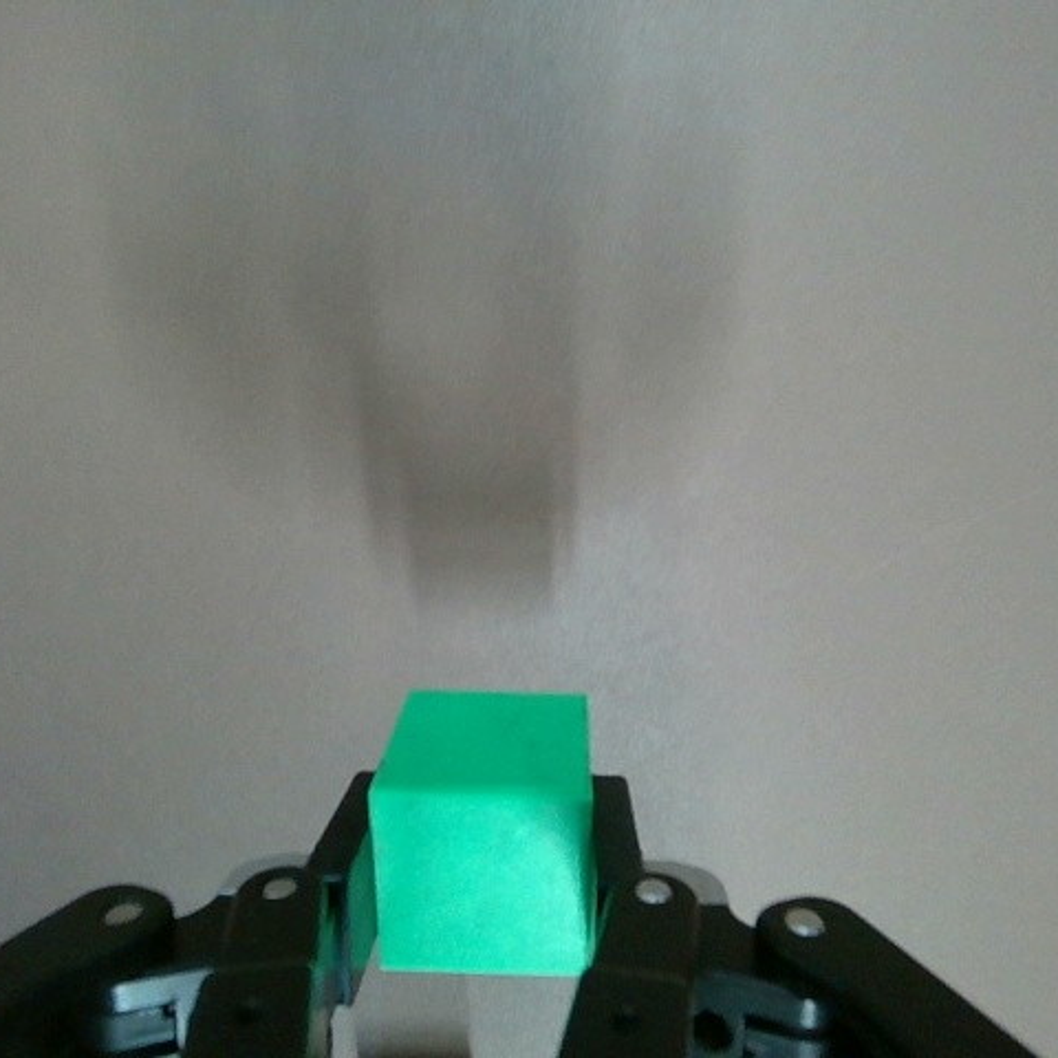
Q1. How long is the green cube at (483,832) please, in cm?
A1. I'd say 4.7 centimeters.

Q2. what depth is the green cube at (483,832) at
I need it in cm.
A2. Somewhere near 12.9 centimeters.

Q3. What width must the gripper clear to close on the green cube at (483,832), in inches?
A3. About 1.3 inches across.

